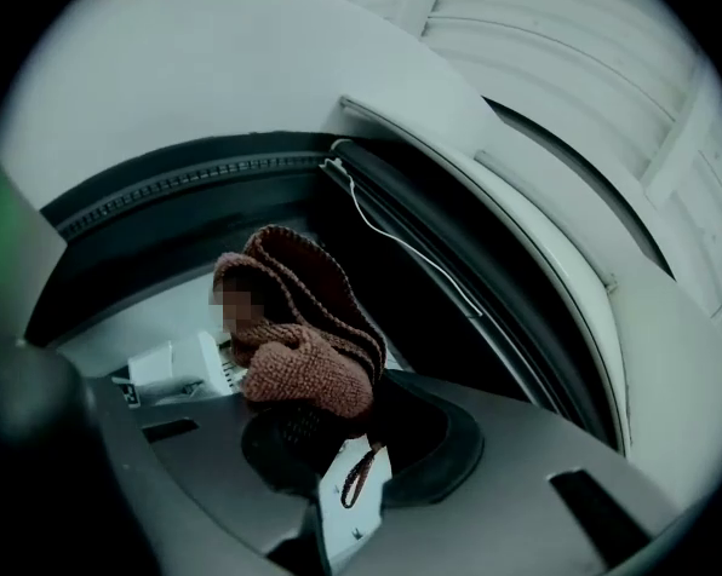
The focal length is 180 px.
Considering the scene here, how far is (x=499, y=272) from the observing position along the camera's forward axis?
0.547ft

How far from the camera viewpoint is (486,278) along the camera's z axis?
16.8 cm

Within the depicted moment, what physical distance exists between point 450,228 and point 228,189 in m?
0.321

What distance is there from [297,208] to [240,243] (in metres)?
0.132

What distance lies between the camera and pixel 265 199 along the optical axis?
0.279 m

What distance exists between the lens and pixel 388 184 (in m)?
0.233

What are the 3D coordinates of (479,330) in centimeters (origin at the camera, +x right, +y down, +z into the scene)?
(11.5, 4.3, 15.8)

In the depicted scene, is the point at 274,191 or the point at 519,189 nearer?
the point at 274,191

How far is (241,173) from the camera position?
0.730ft

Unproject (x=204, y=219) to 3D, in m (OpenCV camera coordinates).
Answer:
(-0.256, -0.108, 0.236)

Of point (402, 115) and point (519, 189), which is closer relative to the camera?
point (402, 115)

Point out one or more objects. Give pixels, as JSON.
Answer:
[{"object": "reddish-brown knitted cloth", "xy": [302, 338]}]

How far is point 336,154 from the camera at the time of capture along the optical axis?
11.26 inches

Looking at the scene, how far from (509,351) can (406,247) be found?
0.155m

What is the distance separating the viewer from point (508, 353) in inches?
5.69

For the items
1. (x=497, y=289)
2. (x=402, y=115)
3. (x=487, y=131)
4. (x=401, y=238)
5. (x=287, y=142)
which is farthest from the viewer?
(x=487, y=131)

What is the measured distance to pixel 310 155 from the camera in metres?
0.268

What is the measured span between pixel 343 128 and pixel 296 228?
22.4 cm
